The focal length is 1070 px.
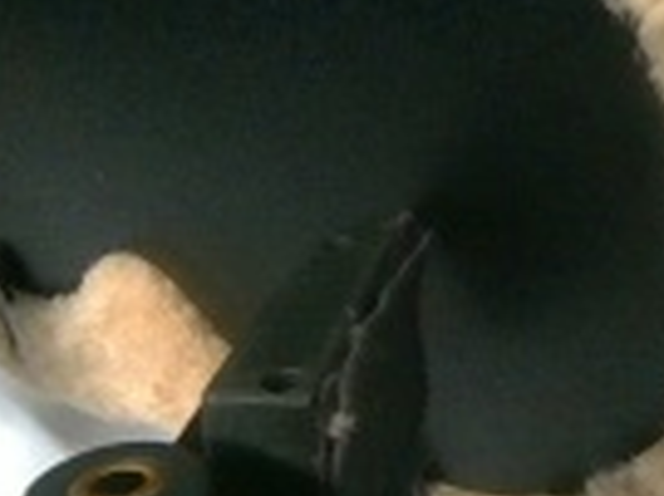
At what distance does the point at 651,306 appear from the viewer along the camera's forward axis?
0.084 m

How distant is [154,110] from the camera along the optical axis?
0.124 m

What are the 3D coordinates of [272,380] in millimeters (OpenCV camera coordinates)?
(-4, 9, 75)

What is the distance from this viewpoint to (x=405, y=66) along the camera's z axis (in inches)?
3.49

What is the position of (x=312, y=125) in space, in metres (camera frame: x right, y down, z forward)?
(-0.001, -0.011, 0.101)

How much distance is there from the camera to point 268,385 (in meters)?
0.075

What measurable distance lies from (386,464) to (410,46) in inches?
1.31

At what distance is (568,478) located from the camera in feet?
0.347

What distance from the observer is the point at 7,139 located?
6.62 inches

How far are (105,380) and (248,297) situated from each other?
4.7 centimetres

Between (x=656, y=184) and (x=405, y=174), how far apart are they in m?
0.026

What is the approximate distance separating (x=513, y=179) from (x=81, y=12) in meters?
0.056

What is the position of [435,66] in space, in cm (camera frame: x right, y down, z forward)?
(0.9, -1.5, 8.6)

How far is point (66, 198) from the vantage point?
0.553 ft

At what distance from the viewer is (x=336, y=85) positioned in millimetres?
96

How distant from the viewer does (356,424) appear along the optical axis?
77mm
